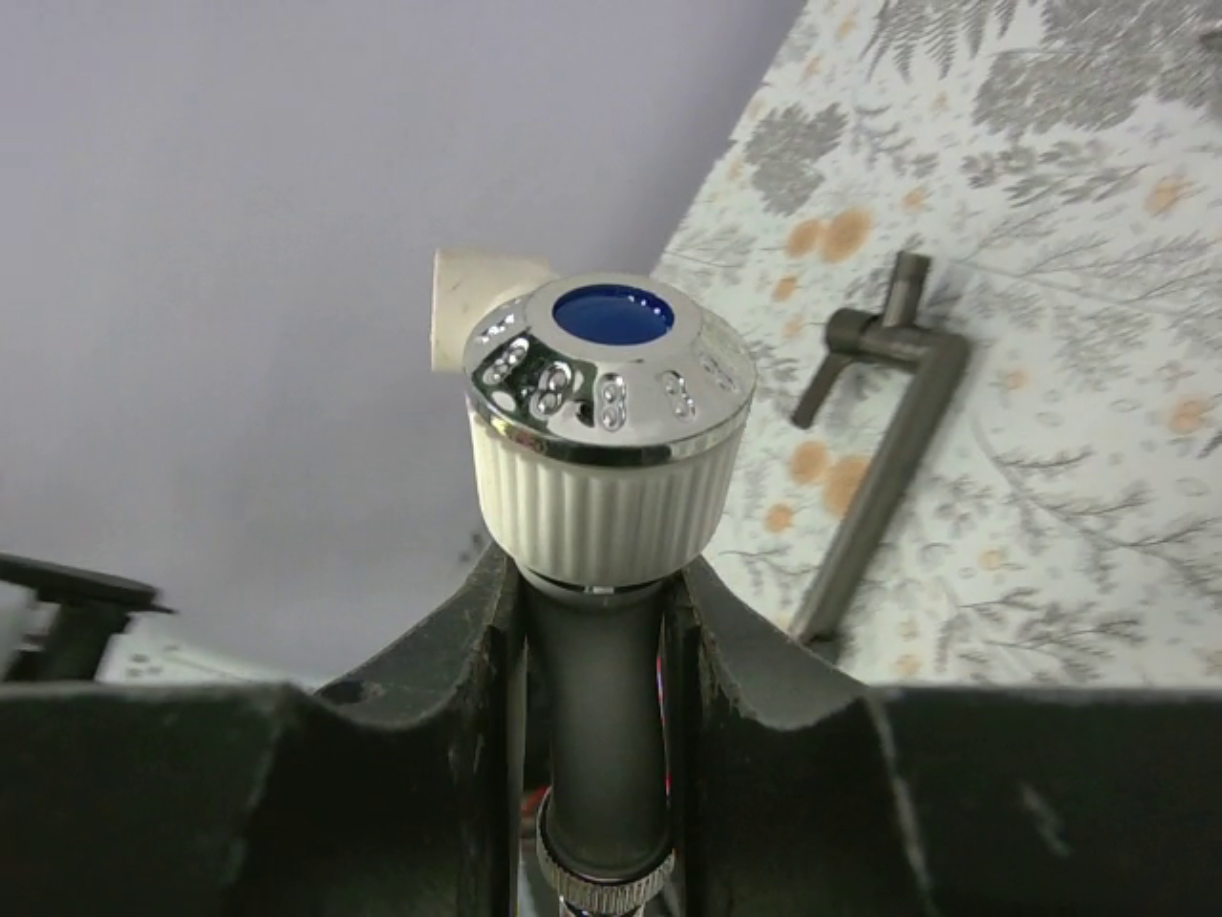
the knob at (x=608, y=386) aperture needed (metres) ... 0.034
